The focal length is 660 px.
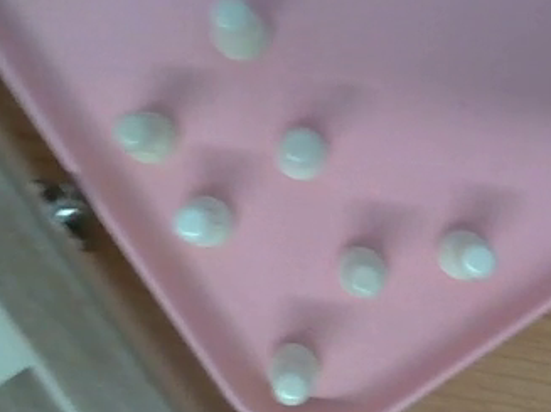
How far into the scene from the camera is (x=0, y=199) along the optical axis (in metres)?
0.20

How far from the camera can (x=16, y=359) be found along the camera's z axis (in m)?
0.20

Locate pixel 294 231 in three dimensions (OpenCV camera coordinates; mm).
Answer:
(6, 8, 213)

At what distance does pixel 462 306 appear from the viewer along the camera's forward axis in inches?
8.21

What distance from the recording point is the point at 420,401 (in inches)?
8.35

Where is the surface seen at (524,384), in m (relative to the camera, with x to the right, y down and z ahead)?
(0.083, 0.060, 0.209)

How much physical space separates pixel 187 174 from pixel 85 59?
0.05 meters

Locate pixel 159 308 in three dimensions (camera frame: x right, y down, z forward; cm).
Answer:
(-3.6, 3.2, 21.3)

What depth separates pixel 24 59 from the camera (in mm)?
215

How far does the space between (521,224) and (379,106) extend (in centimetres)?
6.0

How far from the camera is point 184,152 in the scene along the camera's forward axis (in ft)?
0.70

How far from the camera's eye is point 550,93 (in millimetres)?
206

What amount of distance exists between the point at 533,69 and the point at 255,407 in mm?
140

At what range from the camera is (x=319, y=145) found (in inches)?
8.23

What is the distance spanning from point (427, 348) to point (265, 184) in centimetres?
7.5

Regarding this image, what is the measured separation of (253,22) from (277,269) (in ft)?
0.25

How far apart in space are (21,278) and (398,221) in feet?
0.37

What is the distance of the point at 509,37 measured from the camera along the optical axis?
0.21 meters
